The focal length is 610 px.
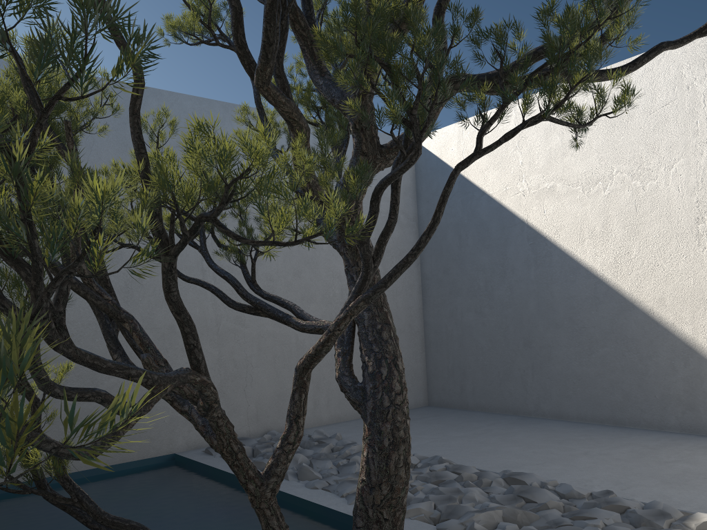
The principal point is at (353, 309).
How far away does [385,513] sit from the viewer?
1896mm

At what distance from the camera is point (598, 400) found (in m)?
4.80

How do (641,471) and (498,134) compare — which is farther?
(498,134)

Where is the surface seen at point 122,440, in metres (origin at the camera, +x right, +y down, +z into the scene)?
(-1.64, 0.93, 4.34)

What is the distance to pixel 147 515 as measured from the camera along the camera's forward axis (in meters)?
3.24

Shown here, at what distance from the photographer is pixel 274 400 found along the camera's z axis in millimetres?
5131

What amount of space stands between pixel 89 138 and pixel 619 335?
4145 millimetres

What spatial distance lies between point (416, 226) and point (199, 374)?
519 centimetres

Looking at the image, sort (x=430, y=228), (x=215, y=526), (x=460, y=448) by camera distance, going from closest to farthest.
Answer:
1. (x=430, y=228)
2. (x=215, y=526)
3. (x=460, y=448)

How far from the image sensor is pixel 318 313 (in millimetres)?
5456

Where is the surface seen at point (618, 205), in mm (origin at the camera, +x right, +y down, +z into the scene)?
(2006, -788, 4628)

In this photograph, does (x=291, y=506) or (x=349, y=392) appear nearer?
(x=349, y=392)

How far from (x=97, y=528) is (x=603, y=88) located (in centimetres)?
169

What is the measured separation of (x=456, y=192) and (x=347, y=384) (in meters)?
4.22

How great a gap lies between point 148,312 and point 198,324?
1.33ft

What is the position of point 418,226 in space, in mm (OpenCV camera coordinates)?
(671, -850, 6282)

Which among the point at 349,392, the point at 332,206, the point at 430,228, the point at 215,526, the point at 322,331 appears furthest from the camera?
the point at 215,526

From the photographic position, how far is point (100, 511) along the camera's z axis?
1590 mm

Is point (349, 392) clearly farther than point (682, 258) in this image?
No

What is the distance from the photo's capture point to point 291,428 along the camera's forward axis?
1700 millimetres

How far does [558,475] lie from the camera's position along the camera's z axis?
11.2ft

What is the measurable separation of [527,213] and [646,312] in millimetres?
1324

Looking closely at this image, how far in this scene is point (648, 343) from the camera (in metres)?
4.49
